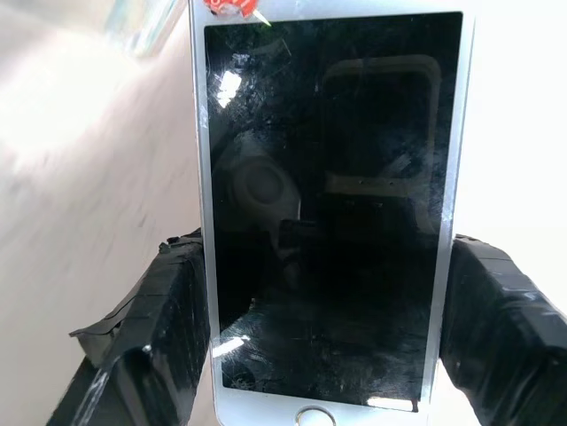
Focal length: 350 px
Along the optical axis, what's the offset from the point at (133,313) to the point at (217,310) (m)? Just the number.
0.021
For this image, determine the depth of the point at (336,310). Measure in m. Just the number.
0.077
Is the separation between the point at (171,288) and the camera under 0.05 m? Write 1 for yes and 0 for no.
0
Not the pixel distance, the real one: how far is the point at (194,301) from the point at (336,310) (m)? Just the number.
0.031
Give me the range from the camera to the point at (194,301). Measure in m. Just the number.
0.074
